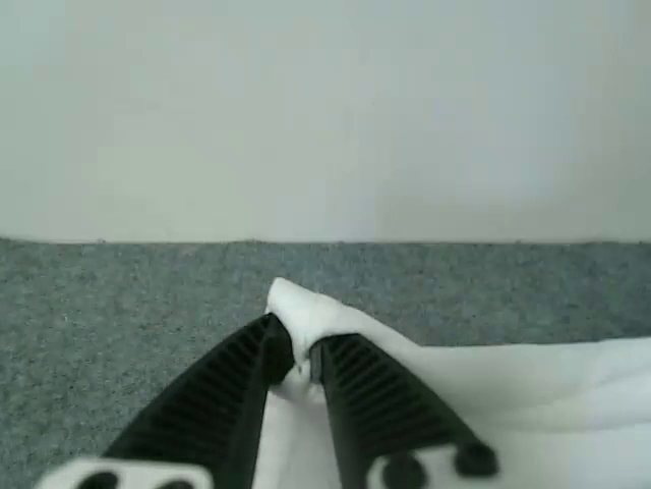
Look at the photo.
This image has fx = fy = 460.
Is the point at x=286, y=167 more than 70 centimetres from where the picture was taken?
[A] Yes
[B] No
[B] No
